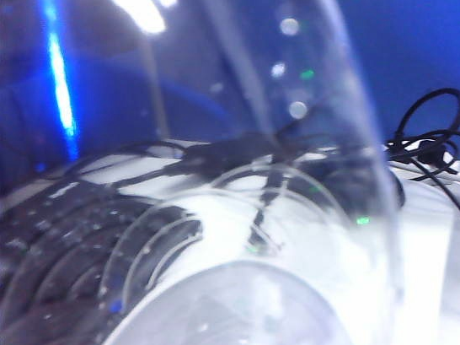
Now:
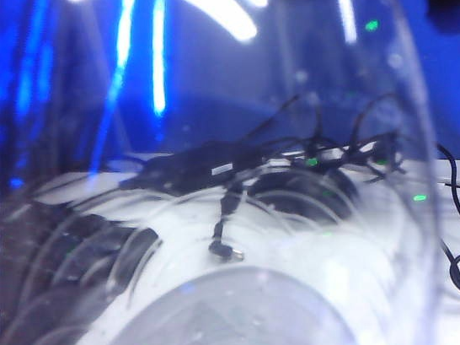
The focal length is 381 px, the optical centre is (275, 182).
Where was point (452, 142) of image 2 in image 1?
out of view
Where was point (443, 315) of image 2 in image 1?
out of view
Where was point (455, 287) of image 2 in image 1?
out of view
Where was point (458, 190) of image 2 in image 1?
out of view
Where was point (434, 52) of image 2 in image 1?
out of view
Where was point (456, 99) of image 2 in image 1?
out of view
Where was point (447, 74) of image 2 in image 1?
out of view
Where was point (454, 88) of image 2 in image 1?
out of view
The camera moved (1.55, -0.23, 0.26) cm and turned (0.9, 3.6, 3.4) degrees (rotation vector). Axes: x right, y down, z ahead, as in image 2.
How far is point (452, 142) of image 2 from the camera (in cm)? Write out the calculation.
Match in image 1: out of view, so can't triangulate
Depth by eye ~ 47.0 cm
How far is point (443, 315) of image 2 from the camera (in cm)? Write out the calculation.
Match in image 1: out of view, so can't triangulate
Depth by eye ~ 28.1 cm
